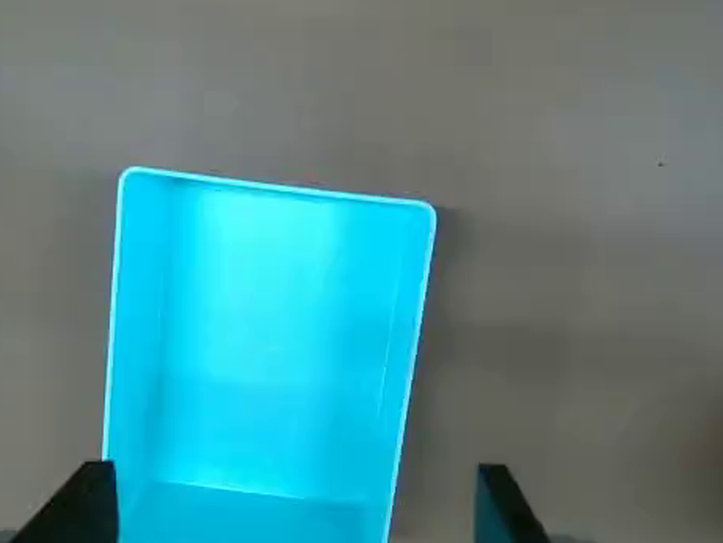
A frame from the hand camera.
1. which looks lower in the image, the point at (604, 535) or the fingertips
The point at (604, 535).
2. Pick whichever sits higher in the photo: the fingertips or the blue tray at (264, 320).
The blue tray at (264, 320).
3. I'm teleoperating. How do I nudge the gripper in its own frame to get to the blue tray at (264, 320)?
Left: 6.2 centimeters, down: 4.5 centimeters and forward: 41.4 centimeters.
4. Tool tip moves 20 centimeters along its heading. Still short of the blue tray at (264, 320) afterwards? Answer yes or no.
Yes.
